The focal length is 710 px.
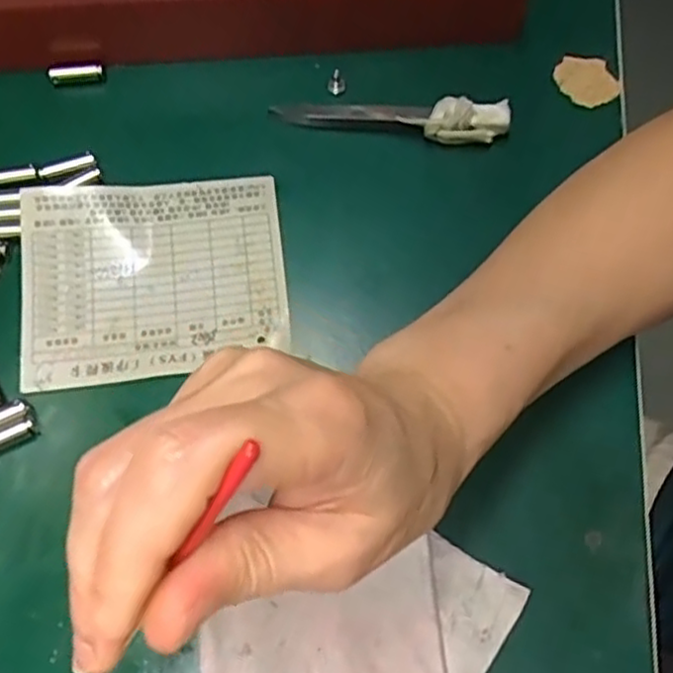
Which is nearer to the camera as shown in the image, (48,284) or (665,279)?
(665,279)

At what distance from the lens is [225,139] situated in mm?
400

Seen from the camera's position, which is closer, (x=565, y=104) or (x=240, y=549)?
(x=240, y=549)

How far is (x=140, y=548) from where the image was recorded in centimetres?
13.3

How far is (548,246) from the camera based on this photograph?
245 mm

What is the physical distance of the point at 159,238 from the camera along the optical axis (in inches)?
12.05

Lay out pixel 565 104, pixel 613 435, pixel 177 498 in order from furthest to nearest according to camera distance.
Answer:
pixel 565 104
pixel 613 435
pixel 177 498

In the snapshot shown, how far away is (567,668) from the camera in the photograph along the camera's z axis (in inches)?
9.68

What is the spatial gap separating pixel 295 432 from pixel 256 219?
0.180 m

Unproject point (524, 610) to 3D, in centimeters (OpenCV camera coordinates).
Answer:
(6.6, 9.7, 25.0)

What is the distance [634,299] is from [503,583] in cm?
11.0

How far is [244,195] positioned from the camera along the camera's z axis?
0.313m

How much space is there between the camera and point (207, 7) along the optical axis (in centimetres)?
32.1

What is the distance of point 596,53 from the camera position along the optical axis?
33.9 centimetres

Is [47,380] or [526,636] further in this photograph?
[47,380]

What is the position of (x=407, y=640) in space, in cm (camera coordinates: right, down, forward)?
(2.5, 10.6, 24.6)

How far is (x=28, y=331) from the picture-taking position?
11.38 inches

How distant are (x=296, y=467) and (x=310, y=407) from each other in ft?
0.043

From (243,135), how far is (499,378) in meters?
0.250

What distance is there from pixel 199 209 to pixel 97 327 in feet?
0.221

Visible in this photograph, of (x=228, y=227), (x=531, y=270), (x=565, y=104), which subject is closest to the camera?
(x=531, y=270)

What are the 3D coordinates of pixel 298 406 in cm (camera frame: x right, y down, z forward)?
(-0.8, 1.5, 15.0)

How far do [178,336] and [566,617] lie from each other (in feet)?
0.595
